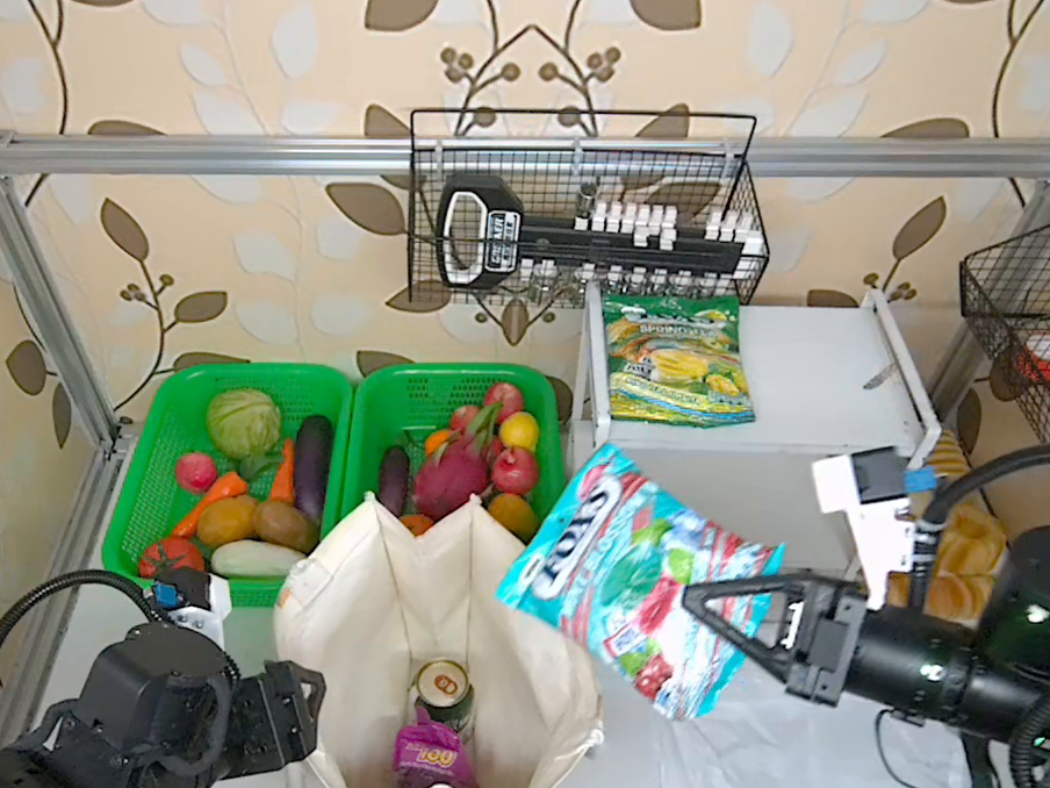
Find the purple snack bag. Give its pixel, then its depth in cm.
(425, 753), 78.3 cm
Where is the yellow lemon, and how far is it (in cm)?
(518, 430), 112.6 cm
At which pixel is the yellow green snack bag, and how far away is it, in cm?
(682, 360), 77.9 cm
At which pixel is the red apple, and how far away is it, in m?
(506, 461), 1.094 m
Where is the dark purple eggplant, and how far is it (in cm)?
(314, 438), 114.8 cm
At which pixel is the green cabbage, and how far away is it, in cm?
(245, 422), 113.0 cm
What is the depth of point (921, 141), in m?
0.924
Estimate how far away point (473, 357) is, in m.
1.150
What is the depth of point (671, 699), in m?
0.534
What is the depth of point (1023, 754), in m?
0.417
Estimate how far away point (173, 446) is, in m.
1.147
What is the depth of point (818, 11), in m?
0.835
